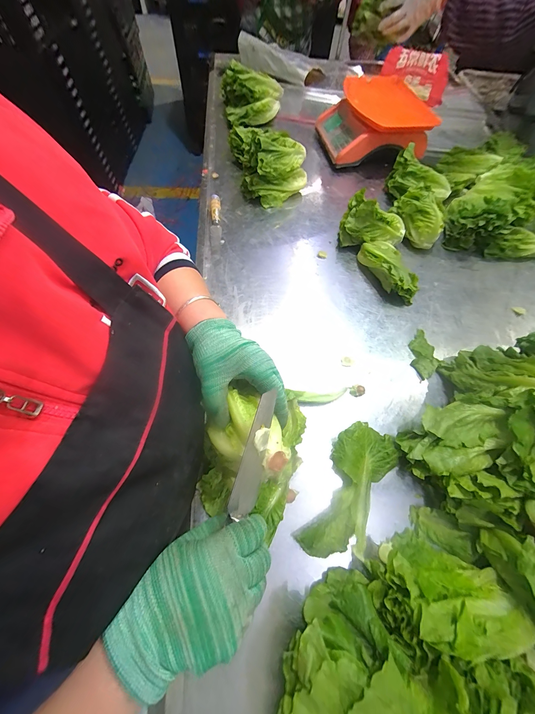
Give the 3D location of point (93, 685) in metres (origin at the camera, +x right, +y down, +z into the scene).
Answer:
(-0.106, 0.202, 0.157)

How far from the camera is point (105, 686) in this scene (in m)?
0.16

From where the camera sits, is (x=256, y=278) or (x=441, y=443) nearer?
(x=441, y=443)

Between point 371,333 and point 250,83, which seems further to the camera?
point 250,83

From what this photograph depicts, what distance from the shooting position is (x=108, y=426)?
0.18 metres

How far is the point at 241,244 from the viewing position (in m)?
0.65

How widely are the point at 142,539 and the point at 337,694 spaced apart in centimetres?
26.0

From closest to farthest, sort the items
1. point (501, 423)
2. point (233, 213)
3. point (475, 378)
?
point (501, 423), point (475, 378), point (233, 213)

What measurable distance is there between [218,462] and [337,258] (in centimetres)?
54.1

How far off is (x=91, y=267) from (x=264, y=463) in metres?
0.21

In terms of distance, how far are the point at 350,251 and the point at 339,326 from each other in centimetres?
23.8

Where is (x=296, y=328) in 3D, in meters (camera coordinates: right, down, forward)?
(0.062, -0.061, 0.541)

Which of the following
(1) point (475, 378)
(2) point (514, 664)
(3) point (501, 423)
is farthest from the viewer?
(1) point (475, 378)

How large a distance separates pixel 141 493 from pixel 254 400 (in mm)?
122

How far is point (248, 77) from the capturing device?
840 millimetres

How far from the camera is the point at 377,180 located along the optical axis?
795mm

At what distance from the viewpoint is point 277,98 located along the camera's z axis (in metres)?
0.89

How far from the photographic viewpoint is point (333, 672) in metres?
0.26

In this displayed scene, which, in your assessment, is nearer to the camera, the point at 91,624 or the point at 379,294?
the point at 91,624

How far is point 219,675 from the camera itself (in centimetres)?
31.4

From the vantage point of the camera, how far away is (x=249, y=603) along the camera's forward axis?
7.47 inches

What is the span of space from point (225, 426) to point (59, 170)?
9.44 inches

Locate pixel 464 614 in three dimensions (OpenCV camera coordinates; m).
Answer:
(0.210, 0.274, 0.273)
